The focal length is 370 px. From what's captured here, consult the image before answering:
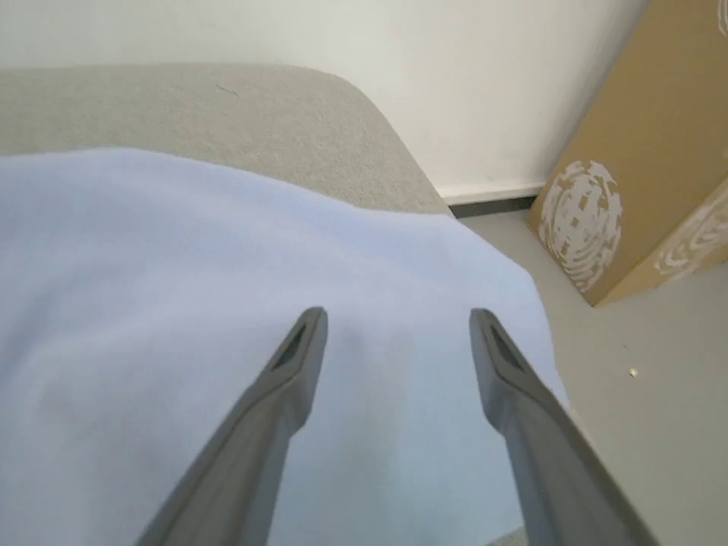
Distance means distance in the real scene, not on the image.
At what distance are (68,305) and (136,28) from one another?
0.386 metres

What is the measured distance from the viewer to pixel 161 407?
0.489 feet

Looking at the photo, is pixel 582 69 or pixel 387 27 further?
pixel 582 69

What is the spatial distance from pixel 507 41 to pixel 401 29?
16.4 cm

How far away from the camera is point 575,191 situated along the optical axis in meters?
0.709

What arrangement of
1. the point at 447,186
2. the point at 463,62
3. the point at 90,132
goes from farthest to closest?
the point at 447,186 > the point at 463,62 > the point at 90,132

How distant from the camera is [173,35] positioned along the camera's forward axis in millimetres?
424

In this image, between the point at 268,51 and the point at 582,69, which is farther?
the point at 582,69

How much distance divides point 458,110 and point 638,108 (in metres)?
0.297

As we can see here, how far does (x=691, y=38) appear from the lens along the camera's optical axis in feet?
1.533

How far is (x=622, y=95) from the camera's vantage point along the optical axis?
0.577 metres

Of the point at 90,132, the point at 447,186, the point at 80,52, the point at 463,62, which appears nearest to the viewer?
the point at 90,132

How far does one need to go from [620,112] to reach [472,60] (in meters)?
0.285

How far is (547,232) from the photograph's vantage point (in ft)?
2.632

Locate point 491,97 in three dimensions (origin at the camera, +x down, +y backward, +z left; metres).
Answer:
(-0.286, -0.588, -0.208)

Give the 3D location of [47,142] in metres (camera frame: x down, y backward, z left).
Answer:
(-0.091, -0.271, 0.220)

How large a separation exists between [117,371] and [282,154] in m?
0.193

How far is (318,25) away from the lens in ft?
1.483

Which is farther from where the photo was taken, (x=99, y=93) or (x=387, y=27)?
(x=387, y=27)

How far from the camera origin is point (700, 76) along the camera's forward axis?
1.550ft

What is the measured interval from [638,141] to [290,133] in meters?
0.588

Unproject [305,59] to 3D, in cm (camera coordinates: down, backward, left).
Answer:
(-27.2, -47.9, 7.4)

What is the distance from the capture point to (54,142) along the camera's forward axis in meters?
0.272
